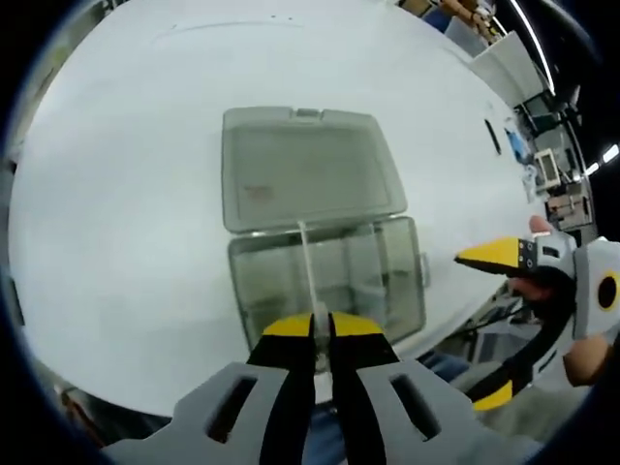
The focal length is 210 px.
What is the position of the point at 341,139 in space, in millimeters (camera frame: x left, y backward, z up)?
(-24, -208, 93)

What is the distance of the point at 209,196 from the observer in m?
0.170

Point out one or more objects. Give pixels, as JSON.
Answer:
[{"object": "thin clear divider", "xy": [306, 265]}, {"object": "open clear plastic box", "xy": [388, 281]}]

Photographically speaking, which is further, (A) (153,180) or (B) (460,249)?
(B) (460,249)

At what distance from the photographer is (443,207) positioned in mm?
266

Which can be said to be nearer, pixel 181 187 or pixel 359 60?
pixel 181 187

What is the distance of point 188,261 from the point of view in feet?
0.511

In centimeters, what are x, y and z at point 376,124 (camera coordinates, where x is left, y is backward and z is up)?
(-6.6, -20.9, 11.5)

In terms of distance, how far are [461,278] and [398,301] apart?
15.7 centimetres

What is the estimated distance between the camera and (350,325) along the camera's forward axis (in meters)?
0.088

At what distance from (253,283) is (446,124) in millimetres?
423

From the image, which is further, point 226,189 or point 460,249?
point 460,249

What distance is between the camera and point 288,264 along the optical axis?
0.608 ft

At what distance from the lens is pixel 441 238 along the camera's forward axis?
0.839ft

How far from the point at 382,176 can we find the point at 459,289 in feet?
0.741

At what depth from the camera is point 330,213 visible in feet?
0.612

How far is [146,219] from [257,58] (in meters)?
0.246

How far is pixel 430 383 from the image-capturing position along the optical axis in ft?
0.138
